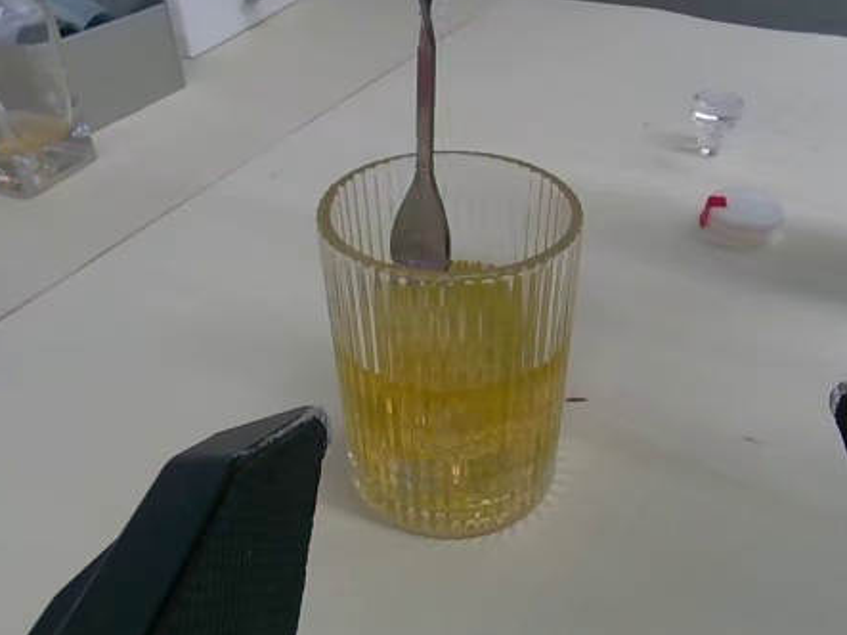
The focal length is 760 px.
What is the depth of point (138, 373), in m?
0.282
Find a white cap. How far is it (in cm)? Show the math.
Pixel: (744, 218)
Opposite edges: (700, 218), (784, 218)
Apparent size = 784 - 700 = 84 px
Real size ≈ 4.1 cm
Depth = focal length × real size / apparent size = 760 × 4.1 / 84 = 37.1 cm
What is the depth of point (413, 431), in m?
0.204
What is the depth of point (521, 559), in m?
0.227
